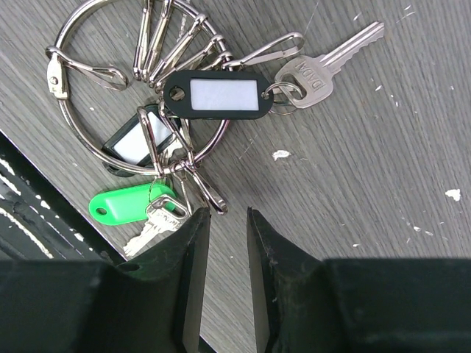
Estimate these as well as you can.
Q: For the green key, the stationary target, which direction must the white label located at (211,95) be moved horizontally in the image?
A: left
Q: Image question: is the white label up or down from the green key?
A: up
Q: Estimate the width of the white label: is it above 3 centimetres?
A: no
